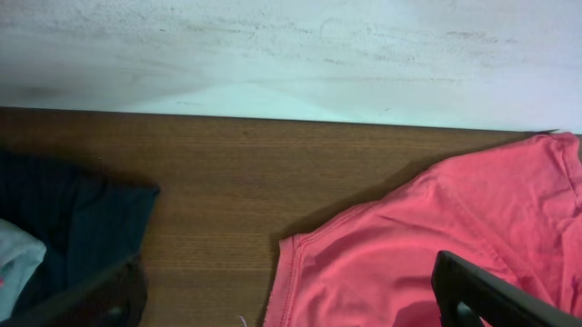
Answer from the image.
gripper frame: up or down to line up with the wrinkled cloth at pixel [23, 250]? You'd move down.
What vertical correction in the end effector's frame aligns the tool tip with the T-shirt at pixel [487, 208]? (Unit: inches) In the tool frame, the vertical correction needed to align with the T-shirt at pixel [487, 208] is 4.3 inches down.
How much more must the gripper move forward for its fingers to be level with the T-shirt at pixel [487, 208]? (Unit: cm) The T-shirt at pixel [487, 208] is 19.0 centimetres ahead.
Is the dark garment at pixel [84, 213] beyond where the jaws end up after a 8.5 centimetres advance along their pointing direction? yes
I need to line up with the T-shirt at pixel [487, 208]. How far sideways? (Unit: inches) Approximately 8.3 inches right.
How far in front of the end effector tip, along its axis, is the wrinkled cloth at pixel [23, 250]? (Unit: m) Looks like 0.080 metres.
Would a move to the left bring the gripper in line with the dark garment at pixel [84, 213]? yes
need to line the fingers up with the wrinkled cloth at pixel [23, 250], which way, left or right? It's left for the wrinkled cloth at pixel [23, 250].
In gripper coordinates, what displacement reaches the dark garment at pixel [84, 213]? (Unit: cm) Move 15.4 centimetres left, 5.7 centimetres down and 10.9 centimetres forward.
